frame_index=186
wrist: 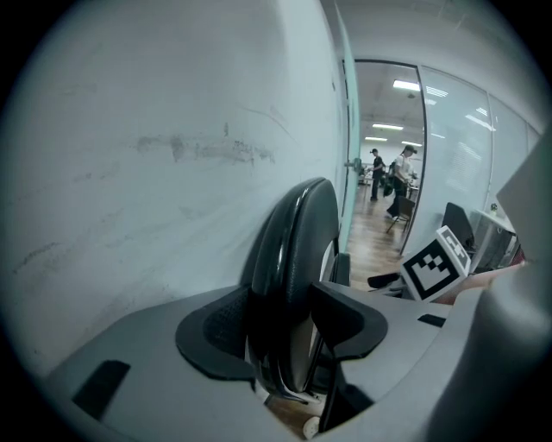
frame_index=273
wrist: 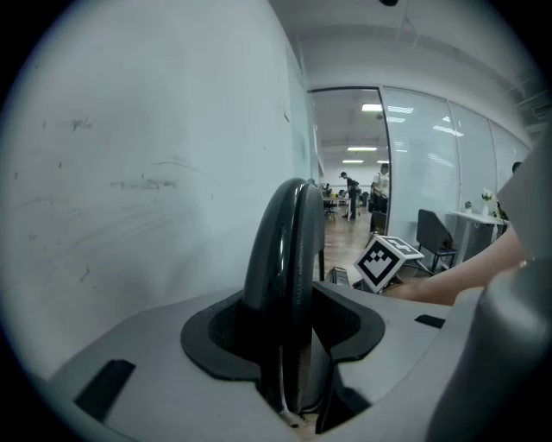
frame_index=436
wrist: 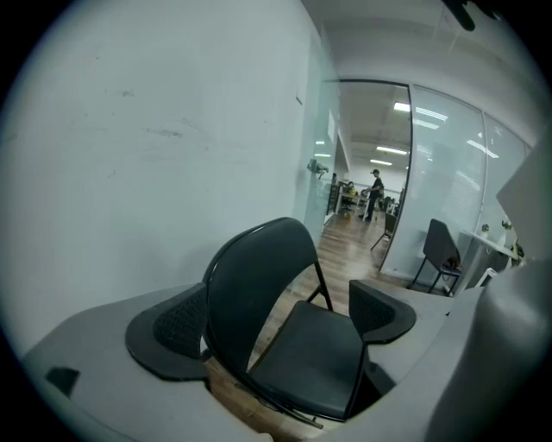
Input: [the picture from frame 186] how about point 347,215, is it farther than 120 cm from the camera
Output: no
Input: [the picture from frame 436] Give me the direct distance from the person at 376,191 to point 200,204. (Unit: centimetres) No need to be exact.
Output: 470 cm
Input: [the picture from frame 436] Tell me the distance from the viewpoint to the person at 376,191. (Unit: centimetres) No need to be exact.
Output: 354 cm
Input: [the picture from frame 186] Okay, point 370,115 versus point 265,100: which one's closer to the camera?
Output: point 265,100
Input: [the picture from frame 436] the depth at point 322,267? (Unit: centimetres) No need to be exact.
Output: 146 cm
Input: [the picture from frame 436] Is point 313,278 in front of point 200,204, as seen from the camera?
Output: no
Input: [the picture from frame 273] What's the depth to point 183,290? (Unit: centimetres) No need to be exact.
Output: 19 cm
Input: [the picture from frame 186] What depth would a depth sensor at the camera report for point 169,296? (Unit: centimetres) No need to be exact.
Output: 5 cm
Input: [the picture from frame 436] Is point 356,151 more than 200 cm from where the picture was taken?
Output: yes
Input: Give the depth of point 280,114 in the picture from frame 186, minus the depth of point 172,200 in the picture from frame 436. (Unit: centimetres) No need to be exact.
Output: -17 cm
